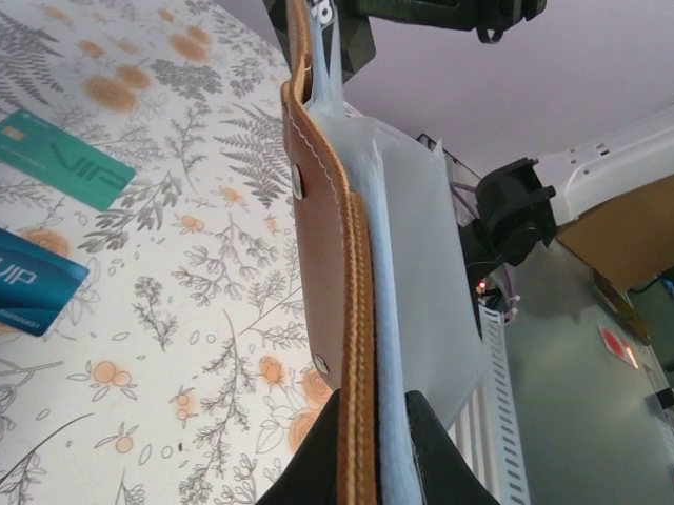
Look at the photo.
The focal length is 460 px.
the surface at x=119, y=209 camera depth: 13.3 in.
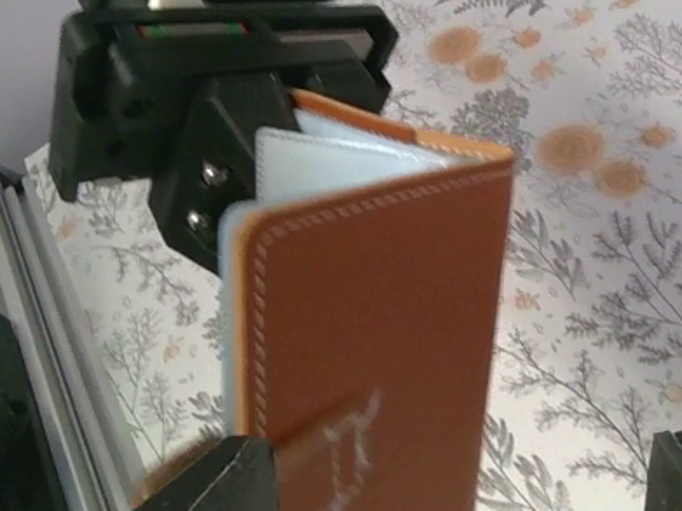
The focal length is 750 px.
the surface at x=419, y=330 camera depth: 5.7 in.
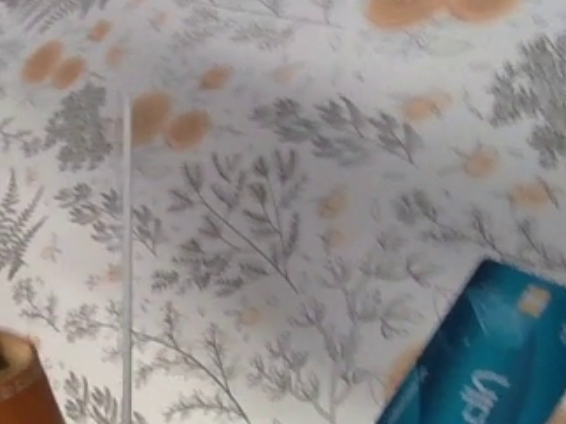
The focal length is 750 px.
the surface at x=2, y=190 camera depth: 20.2 in.
